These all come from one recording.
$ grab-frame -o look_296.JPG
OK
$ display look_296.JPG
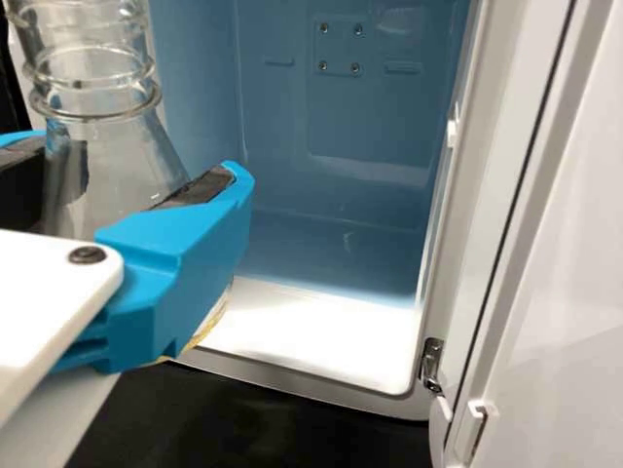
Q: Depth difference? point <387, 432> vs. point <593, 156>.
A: 0.148 metres behind.
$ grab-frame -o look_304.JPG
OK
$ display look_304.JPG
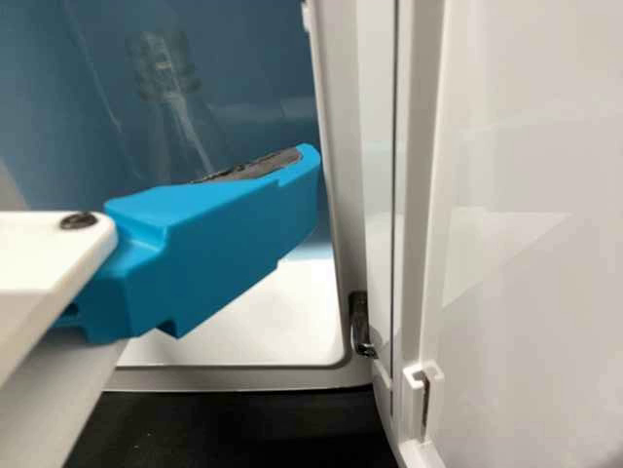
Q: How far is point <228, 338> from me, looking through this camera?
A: Estimated at 0.237 metres.
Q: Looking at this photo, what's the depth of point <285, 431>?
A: About 0.217 metres.
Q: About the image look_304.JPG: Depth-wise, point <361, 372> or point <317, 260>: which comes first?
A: Should be point <361, 372>.
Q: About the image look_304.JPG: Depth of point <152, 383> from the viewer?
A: 0.239 metres from the camera.
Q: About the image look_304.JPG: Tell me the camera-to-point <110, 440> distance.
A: 0.217 metres.
